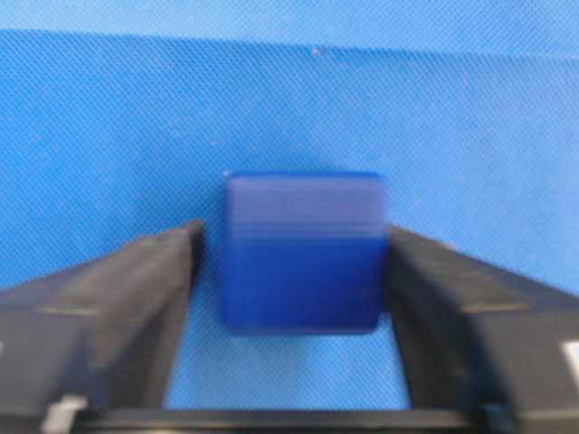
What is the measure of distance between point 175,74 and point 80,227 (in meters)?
0.054

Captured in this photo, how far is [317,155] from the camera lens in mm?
175

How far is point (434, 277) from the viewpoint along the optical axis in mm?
113

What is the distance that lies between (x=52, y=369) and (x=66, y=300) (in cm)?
1.3

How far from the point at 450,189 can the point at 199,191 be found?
78 millimetres

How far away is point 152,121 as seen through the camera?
6.78 inches

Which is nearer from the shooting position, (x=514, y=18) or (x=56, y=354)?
(x=56, y=354)

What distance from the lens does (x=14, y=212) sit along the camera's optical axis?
0.561 ft

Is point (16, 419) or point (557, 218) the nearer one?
point (16, 419)

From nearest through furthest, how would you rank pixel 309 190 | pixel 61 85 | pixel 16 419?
1. pixel 16 419
2. pixel 309 190
3. pixel 61 85

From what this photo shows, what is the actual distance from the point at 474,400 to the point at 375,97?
103 millimetres

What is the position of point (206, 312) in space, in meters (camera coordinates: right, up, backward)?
(-0.023, -0.030, -0.176)

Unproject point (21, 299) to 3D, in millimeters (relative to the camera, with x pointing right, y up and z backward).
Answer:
(-45, -15, -99)

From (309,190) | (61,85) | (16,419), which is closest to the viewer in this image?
(16,419)

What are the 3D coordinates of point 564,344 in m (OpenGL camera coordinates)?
(0.043, -0.020, -0.088)

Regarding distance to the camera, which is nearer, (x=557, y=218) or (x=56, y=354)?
(x=56, y=354)

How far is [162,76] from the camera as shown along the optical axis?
17.1 cm

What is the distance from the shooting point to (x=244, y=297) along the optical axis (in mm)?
143

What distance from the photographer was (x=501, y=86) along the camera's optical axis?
176mm

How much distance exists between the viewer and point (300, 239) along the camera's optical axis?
142mm

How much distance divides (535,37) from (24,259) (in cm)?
16.8

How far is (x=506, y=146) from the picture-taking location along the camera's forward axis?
17.9cm

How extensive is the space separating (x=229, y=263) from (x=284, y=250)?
0.046 ft
